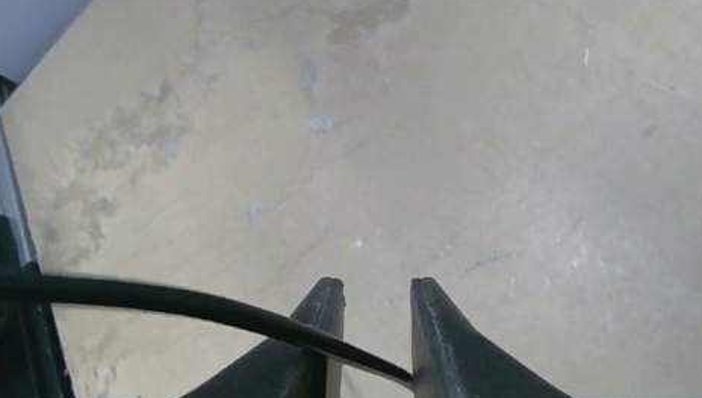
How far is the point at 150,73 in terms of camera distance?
53.0 centimetres

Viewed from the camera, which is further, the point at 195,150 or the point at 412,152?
the point at 195,150

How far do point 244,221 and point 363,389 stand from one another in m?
0.14

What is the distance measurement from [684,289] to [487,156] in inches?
4.53

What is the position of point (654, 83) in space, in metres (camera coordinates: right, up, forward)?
(0.141, 0.053, 0.299)

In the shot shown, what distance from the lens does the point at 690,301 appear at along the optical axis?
0.26 m

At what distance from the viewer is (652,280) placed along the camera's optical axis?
269mm

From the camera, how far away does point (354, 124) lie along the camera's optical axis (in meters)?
0.39

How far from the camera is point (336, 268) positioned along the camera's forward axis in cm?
36.3

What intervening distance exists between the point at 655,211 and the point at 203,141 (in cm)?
30.3

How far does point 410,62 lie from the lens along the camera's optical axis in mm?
385

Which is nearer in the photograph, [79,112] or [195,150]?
[195,150]

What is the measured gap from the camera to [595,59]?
1.050ft

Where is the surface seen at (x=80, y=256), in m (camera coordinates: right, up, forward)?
(-0.201, -0.043, 0.498)

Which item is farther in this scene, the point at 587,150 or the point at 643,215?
the point at 587,150

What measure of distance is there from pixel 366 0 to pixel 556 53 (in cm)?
14.0

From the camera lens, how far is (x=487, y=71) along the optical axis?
1.157 ft
